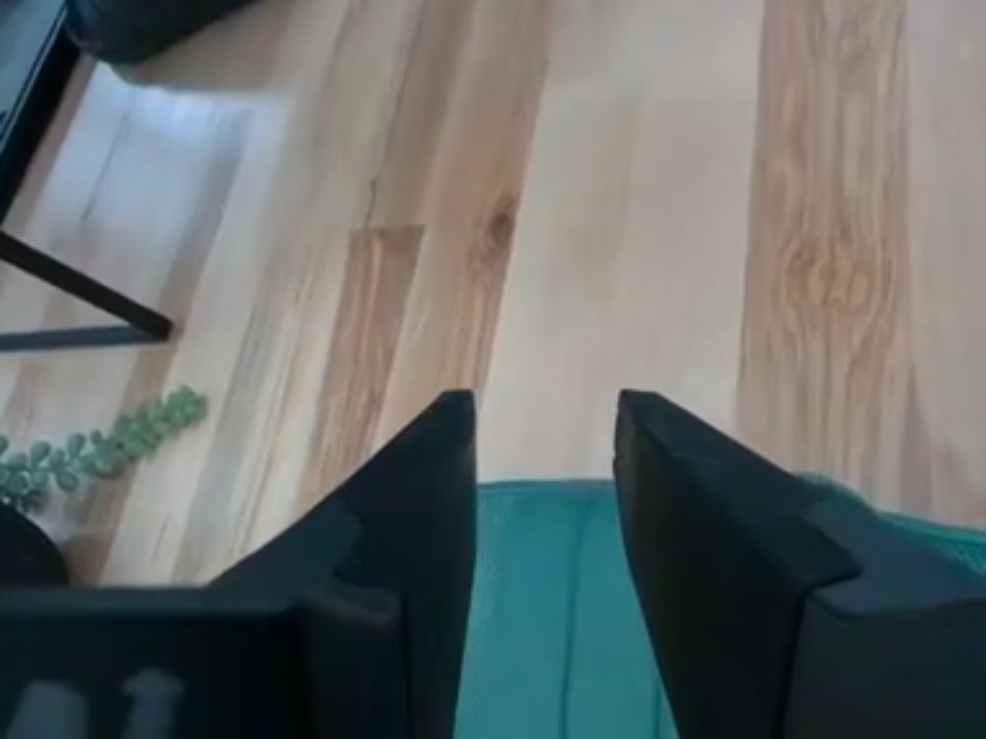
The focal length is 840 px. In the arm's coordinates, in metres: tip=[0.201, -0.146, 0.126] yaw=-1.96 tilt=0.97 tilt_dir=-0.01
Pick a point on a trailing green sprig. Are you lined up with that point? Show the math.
Trailing green sprig: at (70, 459)
Going straight down, the gripper lands at: (779, 596)
Offset right in the picture ≈ -0.293 m
Offset up in the picture ≈ 0.081 m
Picture right, in the arm's axes = (cos(yaw), sin(yaw)) = (cos(-1.96), sin(-1.96)) = (-0.379, -0.925)
Picture up, in the arm's axes = (-sin(yaw), cos(yaw)) = (0.925, -0.379)
Move = offset right · picture right + offset up · picture up = -0.293 · (-0.379, -0.925) + 0.081 · (0.925, -0.379) = (0.186, 0.240) m
Target = tip + move = (0.201, -0.146) + (0.186, 0.240) = (0.387, 0.094) m
Distance to move = √(0.186² + 0.240²) = 0.304 m
Lined up (within 0.02 m)? 0.304 ≥ 0.02, so no
